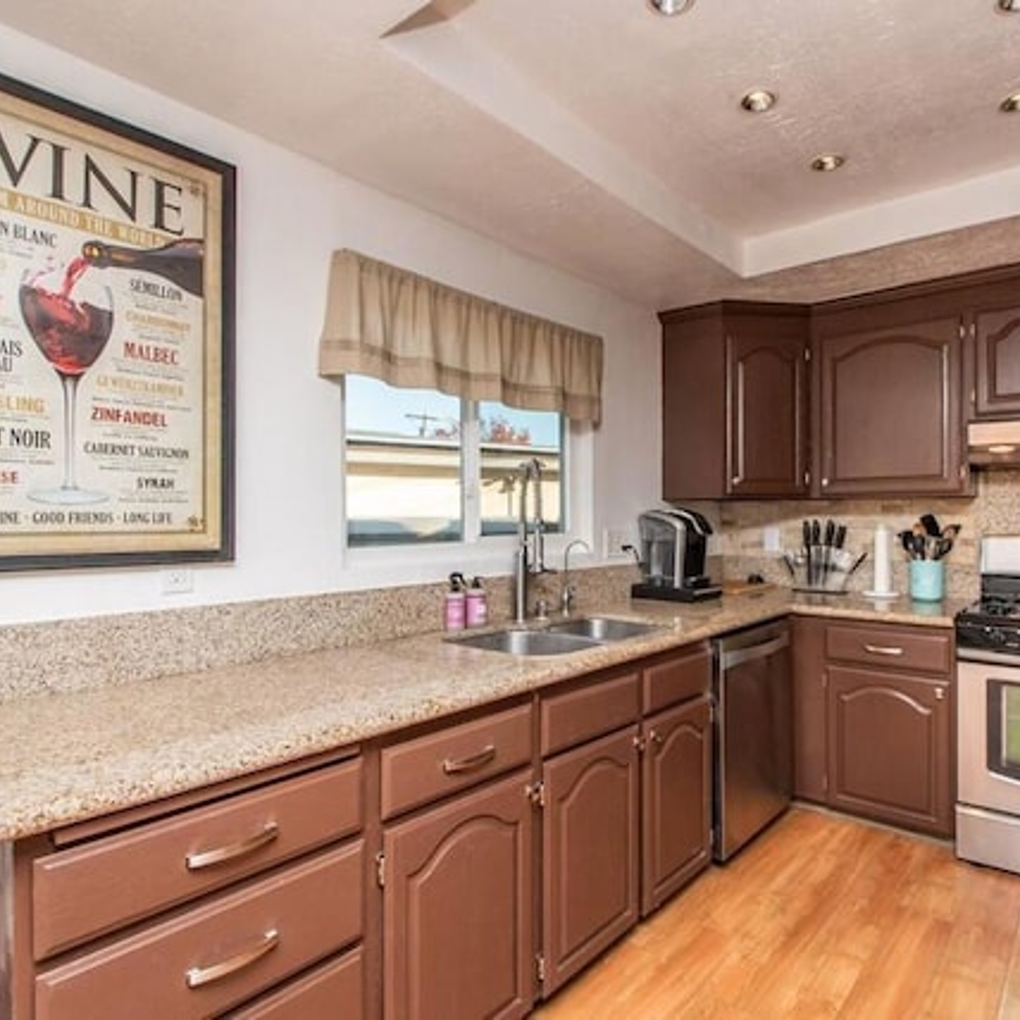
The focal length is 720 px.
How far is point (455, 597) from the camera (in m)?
2.309
